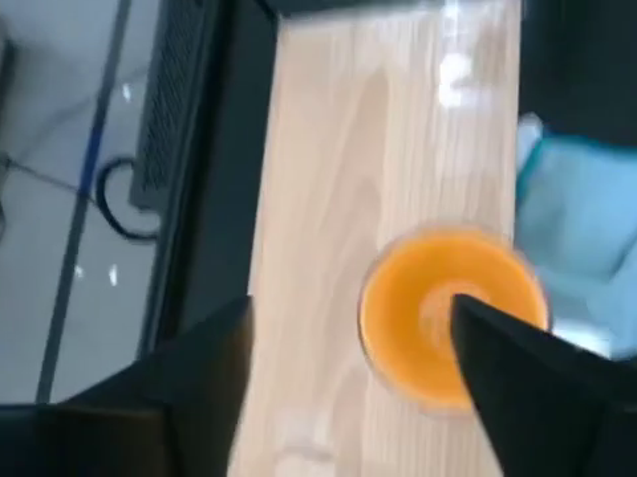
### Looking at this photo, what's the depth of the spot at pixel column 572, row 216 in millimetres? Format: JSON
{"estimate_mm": 302}

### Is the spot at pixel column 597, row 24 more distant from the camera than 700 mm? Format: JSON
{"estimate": false}

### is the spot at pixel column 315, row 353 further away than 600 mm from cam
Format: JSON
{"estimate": false}

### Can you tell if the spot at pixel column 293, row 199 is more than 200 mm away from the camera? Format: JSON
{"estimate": true}

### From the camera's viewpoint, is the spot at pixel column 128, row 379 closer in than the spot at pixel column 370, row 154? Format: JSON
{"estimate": true}

